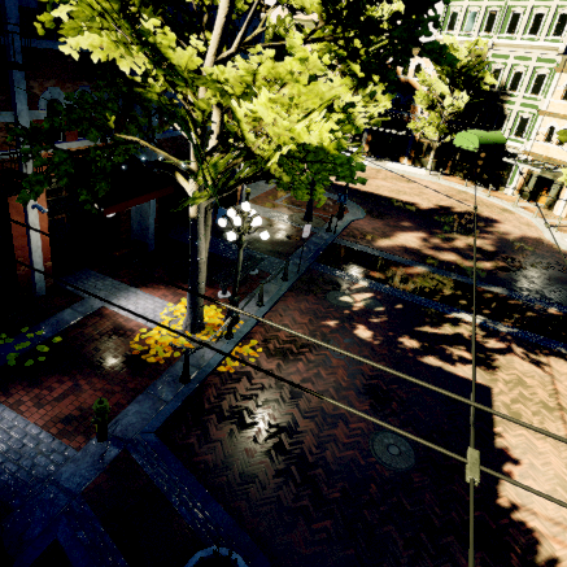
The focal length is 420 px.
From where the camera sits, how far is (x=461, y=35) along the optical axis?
32328 millimetres

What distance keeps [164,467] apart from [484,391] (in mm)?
8465

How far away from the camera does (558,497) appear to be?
9182 millimetres

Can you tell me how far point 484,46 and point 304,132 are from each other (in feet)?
102

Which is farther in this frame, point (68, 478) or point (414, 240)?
point (414, 240)

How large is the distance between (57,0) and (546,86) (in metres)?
32.8

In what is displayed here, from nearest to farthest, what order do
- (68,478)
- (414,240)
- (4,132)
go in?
(68,478), (4,132), (414,240)

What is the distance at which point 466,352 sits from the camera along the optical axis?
13.1 meters

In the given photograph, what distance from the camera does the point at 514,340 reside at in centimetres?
1416

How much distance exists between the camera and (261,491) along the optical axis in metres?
8.11

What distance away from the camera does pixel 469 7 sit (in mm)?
31237

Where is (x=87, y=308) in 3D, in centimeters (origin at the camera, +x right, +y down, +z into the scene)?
(-558, 67, 1165)

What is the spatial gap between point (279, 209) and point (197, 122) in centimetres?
1409

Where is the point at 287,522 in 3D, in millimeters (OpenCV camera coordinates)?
(46, 4139, 7712)

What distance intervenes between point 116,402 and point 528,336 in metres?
13.0

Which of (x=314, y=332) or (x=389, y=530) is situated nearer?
(x=389, y=530)

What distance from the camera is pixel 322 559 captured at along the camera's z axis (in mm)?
7296

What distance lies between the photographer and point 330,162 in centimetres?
772

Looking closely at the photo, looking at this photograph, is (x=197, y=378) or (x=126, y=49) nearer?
(x=126, y=49)

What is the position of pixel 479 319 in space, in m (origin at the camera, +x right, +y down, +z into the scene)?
(6.78, 1.20, 14.95)

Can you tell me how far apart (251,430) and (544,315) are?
12.5 metres

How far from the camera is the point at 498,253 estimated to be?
20.9m

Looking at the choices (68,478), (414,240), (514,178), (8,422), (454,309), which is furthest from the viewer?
(514,178)
